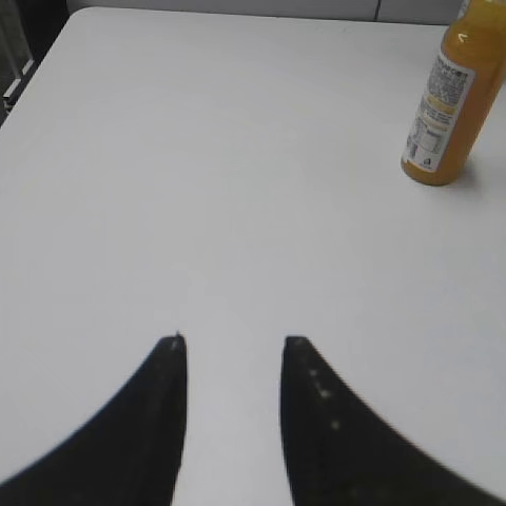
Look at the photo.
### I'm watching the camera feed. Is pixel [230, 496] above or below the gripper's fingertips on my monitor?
below

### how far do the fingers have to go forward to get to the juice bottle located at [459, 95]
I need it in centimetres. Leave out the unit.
31.7

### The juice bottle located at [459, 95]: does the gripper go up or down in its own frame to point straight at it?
up

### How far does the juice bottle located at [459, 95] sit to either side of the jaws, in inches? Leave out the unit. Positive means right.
+7.0

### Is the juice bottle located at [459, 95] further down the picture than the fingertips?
no

